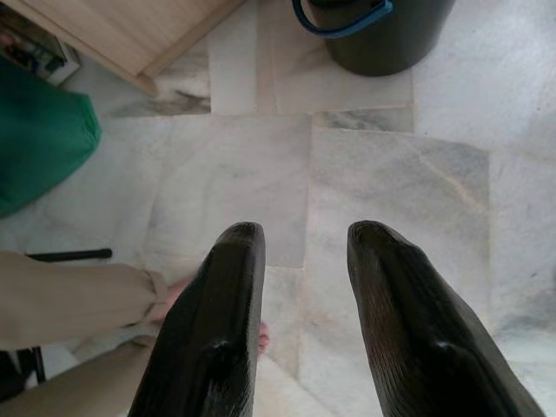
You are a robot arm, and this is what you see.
Who's closer to the camera, the point at x=69, y=27 or the point at x=392, y=307?
The point at x=392, y=307 is nearer the lens.
Who's closer to the camera, the point at x=327, y=178 or the point at x=501, y=278?
The point at x=501, y=278 is nearer the lens.
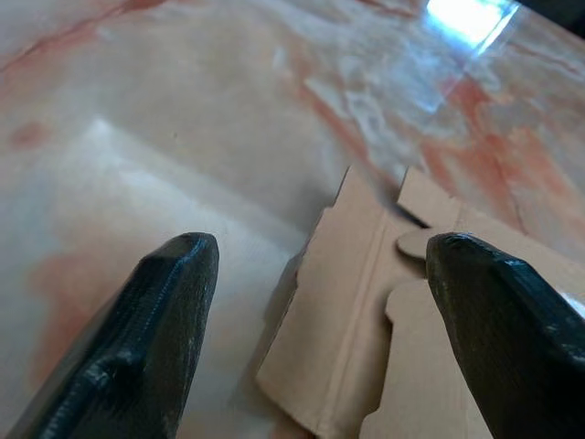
Who's closer to the camera, the point at x=370, y=373 or the point at x=31, y=15?
The point at x=370, y=373 is nearer the lens.
Who's closer to the camera, the point at x=296, y=55 or the point at x=266, y=312?
The point at x=266, y=312 is nearer the lens.
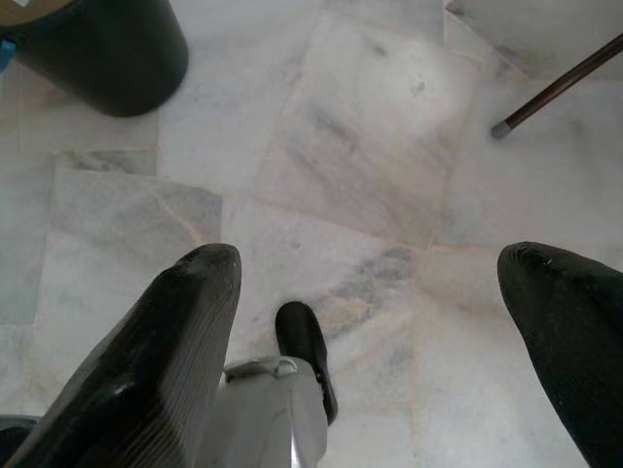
Who's closer to the camera, the point at x=494, y=70 or the point at x=382, y=454?
The point at x=382, y=454 is nearer the lens.
Who's closer to the camera, the point at x=278, y=409 or the point at x=188, y=245?
The point at x=278, y=409 is nearer the lens.
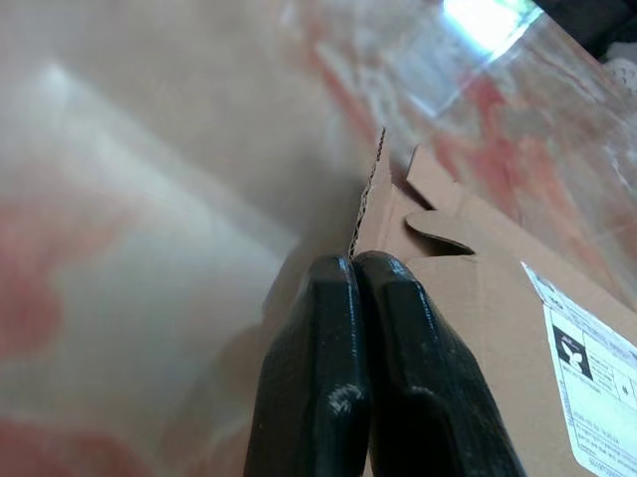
Who's closer to the camera, the point at x=474, y=92 or the point at x=74, y=398?
The point at x=74, y=398 is nearer the lens.
Who's closer to the camera, the point at x=268, y=186 or the point at x=117, y=357?
The point at x=117, y=357 is nearer the lens.
